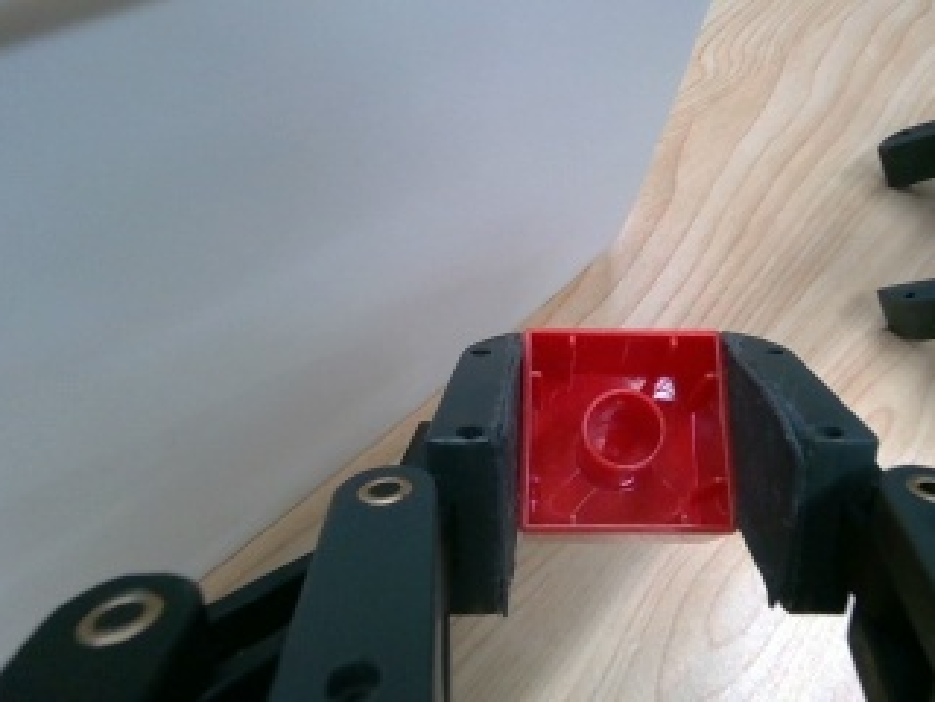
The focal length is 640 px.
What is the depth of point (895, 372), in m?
0.226
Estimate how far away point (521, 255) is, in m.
0.161
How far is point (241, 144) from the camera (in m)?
0.071
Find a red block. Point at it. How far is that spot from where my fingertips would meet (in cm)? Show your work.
Where the fingertips would meet: at (612, 394), depth ≈ 11.4 cm
Red block: at (623, 451), depth ≈ 10.9 cm
Forward = object depth - fingertip depth = 10.9 - 11.4 = -0.5 cm
Right of the fingertips ≈ 0.2 cm
Down from the fingertips ≈ 1.0 cm
Straight-line distance = √(forward² + right² + down²) = √((-0.5)² + 0.2² + 1.0²) = 1.1 cm
